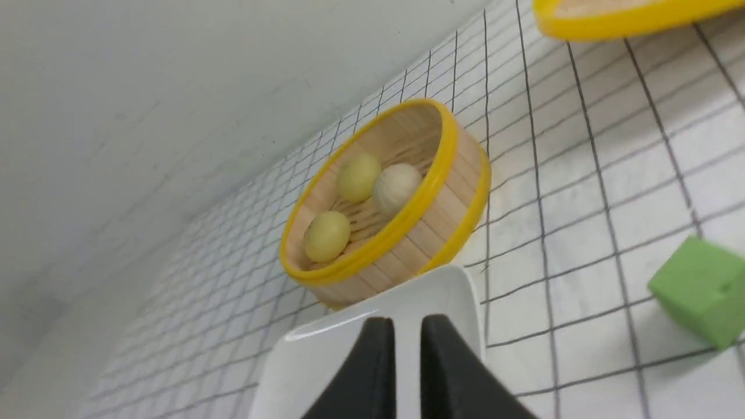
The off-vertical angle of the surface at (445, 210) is 3 deg.
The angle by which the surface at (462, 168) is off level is 88 deg.
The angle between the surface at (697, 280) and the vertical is 87 deg.
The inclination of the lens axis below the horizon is 27 deg.
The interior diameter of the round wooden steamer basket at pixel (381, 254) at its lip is 20.2 centimetres.
